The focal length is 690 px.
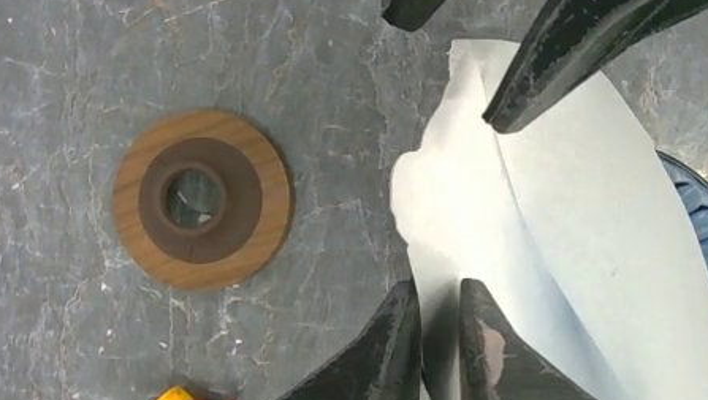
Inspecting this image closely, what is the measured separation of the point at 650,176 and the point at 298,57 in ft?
0.93

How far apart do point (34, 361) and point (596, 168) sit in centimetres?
37.1

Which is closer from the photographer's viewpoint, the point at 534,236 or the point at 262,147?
the point at 534,236

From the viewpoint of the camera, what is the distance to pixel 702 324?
141mm

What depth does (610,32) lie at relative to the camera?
96mm

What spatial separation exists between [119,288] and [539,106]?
34.4 cm

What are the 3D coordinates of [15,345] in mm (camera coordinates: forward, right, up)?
(419, -192, -84)

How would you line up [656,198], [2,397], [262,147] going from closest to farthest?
[656,198] < [262,147] < [2,397]

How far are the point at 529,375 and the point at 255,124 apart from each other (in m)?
0.33

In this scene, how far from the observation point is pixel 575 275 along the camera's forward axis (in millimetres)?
146

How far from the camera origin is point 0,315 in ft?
1.38

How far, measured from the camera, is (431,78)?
386 millimetres

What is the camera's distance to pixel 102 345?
1.344ft

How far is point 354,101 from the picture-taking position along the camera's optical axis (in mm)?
392

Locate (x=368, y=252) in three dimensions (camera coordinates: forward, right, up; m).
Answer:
(0.386, 0.009, -0.029)

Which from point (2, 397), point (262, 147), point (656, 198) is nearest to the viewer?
point (656, 198)

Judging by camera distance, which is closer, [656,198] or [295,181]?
[656,198]

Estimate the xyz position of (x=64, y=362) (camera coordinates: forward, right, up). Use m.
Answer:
(0.413, -0.163, -0.093)

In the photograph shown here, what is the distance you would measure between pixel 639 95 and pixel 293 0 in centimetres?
20.3

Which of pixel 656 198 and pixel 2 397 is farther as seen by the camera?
pixel 2 397

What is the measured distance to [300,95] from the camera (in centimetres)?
39.7

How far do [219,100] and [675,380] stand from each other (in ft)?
1.04

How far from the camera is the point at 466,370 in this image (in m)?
0.10
